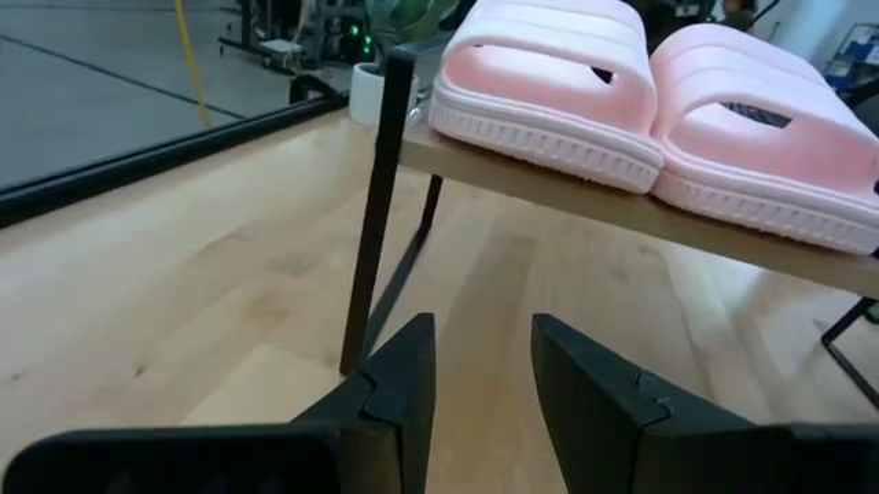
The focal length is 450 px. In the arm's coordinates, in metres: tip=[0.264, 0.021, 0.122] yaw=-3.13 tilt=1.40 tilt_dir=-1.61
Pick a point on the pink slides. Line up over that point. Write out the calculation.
Pink slides: at (646, 96)
Spot straight below the gripper: below the picture
Offset right in the picture ≈ 0.062 m
Offset up in the picture ≈ 0.102 m
Picture right, in the arm's axes = (cos(yaw), sin(yaw)) = (cos(-3.13), sin(-3.13)) = (-1.000, -0.012)
Picture up, in the arm's axes = (-sin(yaw), cos(yaw)) = (0.012, -1.000)
Move = offset right × picture right + offset up × picture up = 0.062 × (-1.000, -0.012) + 0.102 × (0.012, -1.000) = (-0.061, -0.103) m
Target = tip + move = (0.264, 0.021) + (-0.061, -0.103) = (0.203, -0.082) m
Length of the move = √((-0.061)² + (-0.103)²) = 0.120 m
Lined up to begin with (within 0.02 m)? 0.120 ≥ 0.02, so no
